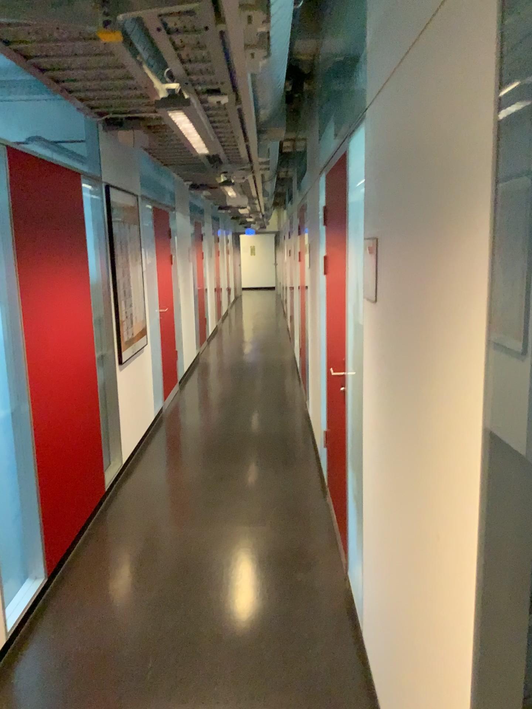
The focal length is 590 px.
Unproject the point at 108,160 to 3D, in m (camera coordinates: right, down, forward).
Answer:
(-1.13, -1.34, 4.23)

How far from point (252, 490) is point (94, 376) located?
4.37 ft

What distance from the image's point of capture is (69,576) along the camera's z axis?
3.06 meters

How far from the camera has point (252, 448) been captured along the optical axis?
4.86 meters

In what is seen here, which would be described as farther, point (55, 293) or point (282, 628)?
point (55, 293)

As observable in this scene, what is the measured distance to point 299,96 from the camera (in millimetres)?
4094

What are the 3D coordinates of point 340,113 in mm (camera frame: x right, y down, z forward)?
(442, -1358, 3420)

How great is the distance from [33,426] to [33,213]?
1.04 metres

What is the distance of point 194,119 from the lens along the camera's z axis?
286 centimetres

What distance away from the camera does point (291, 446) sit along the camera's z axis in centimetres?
493

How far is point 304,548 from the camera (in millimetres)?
3297

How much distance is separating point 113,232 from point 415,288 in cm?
332

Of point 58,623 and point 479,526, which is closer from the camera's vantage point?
point 479,526

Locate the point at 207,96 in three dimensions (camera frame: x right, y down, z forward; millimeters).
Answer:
(-235, -1029, 2420)

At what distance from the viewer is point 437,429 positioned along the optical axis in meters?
1.23

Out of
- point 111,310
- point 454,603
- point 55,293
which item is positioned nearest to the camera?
point 454,603

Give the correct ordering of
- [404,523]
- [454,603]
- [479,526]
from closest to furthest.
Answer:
[479,526]
[454,603]
[404,523]

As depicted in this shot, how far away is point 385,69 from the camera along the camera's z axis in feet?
5.55

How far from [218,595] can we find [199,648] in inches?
14.8

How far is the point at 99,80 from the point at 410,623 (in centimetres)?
214

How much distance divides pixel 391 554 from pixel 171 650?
48.8 inches

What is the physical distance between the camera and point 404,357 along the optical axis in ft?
5.11

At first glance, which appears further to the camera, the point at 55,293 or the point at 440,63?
the point at 55,293
